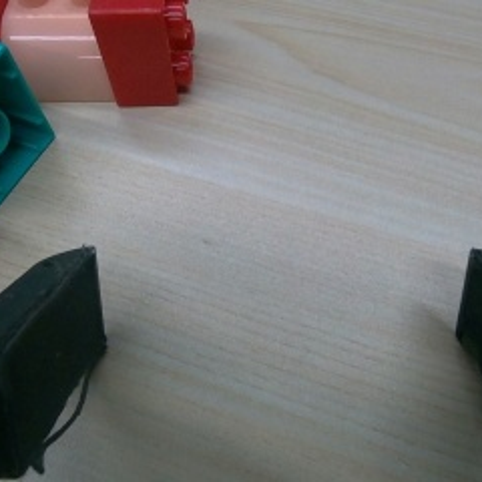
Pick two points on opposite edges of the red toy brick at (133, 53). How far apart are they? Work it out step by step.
True size ~ 2.5 cm
Opposite edges: (101, 53), (189, 53)
Size in pixels = 189 - 101 = 88 px
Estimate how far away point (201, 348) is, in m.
0.101
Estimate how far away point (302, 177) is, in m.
0.124
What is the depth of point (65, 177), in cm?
12.5
